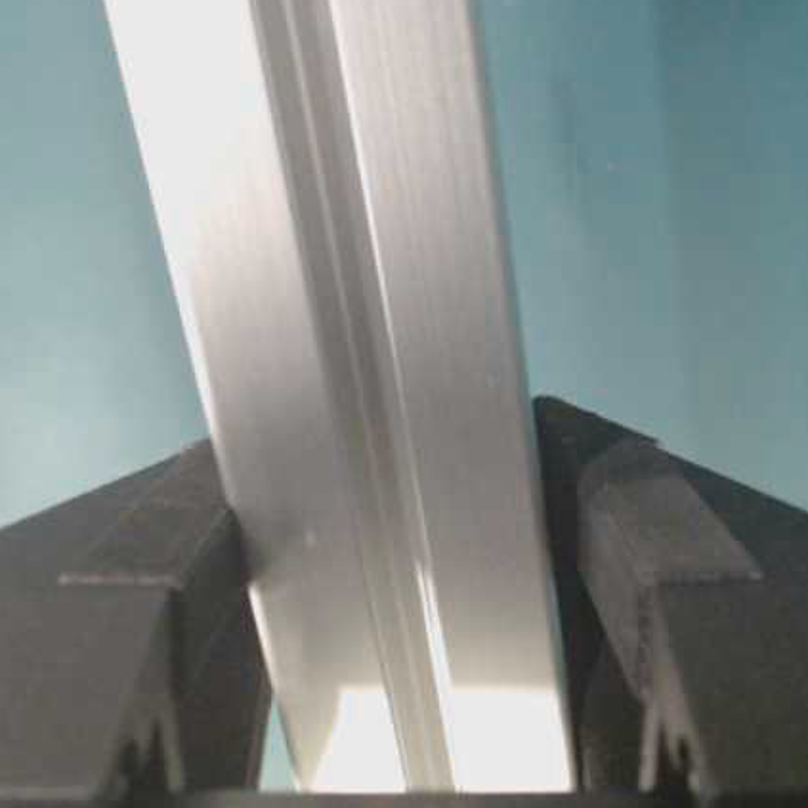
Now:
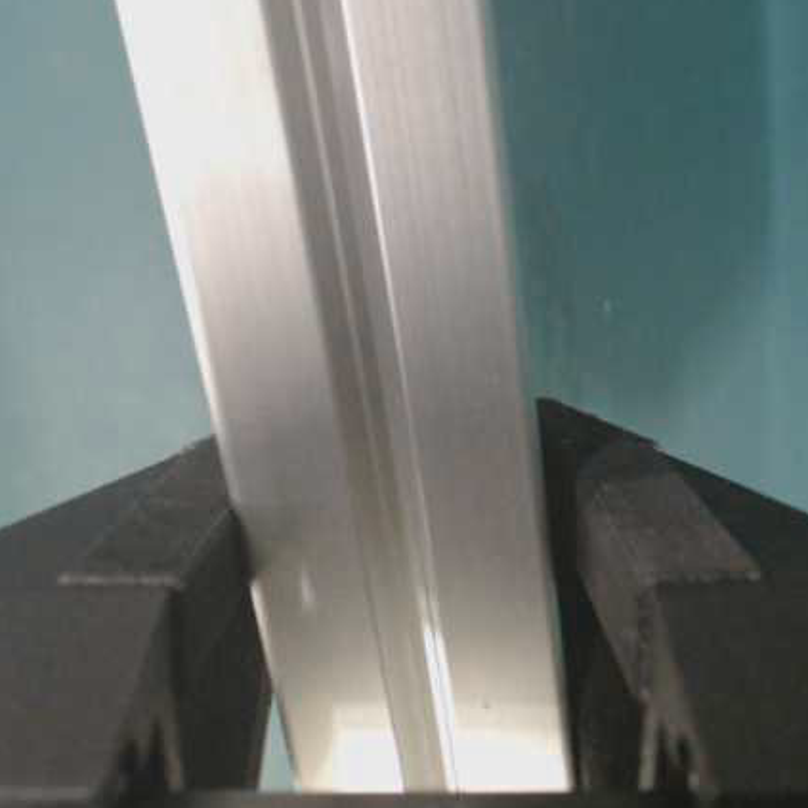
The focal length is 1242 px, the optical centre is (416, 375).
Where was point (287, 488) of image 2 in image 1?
moved
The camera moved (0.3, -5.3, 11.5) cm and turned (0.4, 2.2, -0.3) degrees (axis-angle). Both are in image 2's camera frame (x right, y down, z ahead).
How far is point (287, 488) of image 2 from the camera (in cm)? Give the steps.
Match in image 1: it moved, so can't triangulate
Depth ≈ 11.9 cm
